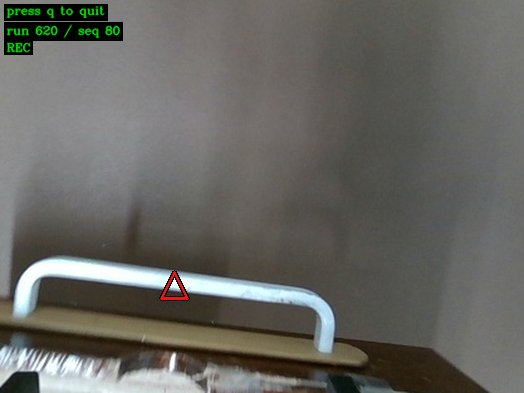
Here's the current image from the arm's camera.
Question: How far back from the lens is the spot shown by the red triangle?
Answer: The depth at the spot shown by the red triangle is 0.268 metres.

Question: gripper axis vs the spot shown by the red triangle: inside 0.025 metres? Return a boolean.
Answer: True

